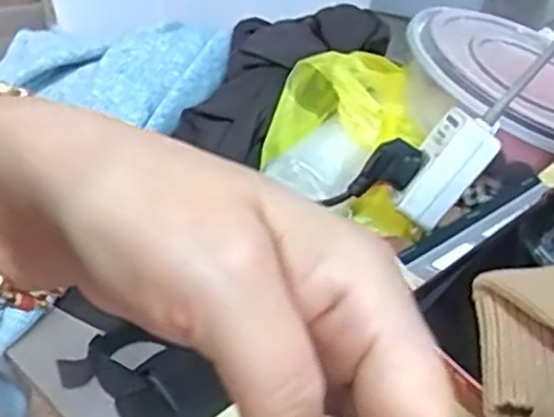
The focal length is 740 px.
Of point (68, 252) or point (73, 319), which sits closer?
point (68, 252)

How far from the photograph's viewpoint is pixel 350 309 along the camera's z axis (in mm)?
165

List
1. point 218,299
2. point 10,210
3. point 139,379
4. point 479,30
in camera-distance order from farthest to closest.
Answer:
point 479,30 > point 139,379 > point 10,210 > point 218,299

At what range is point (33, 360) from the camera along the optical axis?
60.9 centimetres

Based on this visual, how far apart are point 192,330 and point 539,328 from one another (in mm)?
257

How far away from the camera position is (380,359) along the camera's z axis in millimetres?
165

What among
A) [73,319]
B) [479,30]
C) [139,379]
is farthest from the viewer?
[479,30]

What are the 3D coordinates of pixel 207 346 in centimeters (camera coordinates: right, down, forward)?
(-1.5, 2.9, 15.8)

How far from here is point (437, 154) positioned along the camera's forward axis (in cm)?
55.3

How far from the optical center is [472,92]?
59.9 cm

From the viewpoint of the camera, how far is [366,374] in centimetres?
16.6

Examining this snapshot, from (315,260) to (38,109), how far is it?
0.09 metres

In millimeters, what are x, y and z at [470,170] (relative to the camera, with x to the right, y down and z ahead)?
(143, -28, 544)

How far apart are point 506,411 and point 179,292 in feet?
0.76

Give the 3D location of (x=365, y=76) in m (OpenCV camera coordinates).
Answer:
(0.081, -0.119, 0.671)

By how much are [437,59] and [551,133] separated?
115 millimetres

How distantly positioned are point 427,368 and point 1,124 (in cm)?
13.0

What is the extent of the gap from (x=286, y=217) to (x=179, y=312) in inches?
1.24

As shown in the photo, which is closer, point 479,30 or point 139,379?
point 139,379

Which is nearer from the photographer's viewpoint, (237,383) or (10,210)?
(237,383)

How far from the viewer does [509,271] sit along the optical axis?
38.3cm

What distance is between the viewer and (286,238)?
164 mm

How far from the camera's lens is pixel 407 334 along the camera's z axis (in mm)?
166
